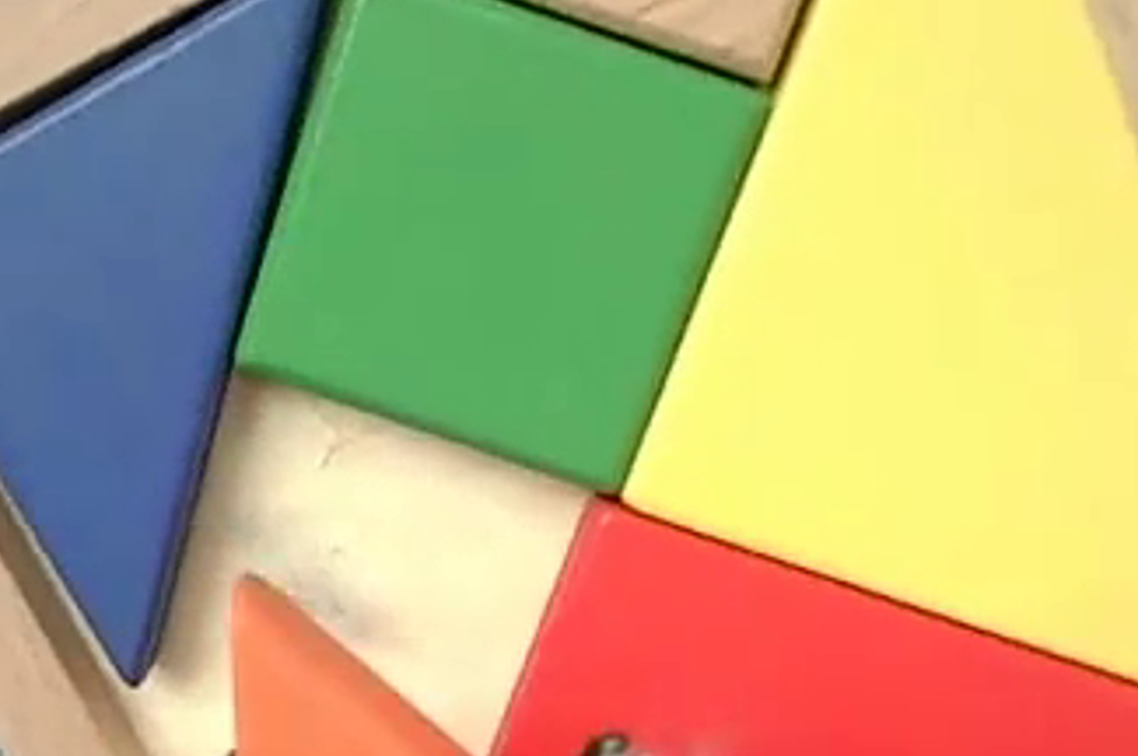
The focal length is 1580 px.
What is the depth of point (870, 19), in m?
0.125
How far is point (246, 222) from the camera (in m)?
0.135
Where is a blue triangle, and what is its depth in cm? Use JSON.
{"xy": [92, 323], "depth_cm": 13.8}
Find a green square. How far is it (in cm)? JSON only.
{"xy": [491, 215], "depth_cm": 13.2}
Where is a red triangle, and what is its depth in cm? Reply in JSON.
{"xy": [866, 736], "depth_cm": 14.1}
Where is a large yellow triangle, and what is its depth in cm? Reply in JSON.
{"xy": [985, 302], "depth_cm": 13.0}
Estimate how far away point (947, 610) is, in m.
0.138
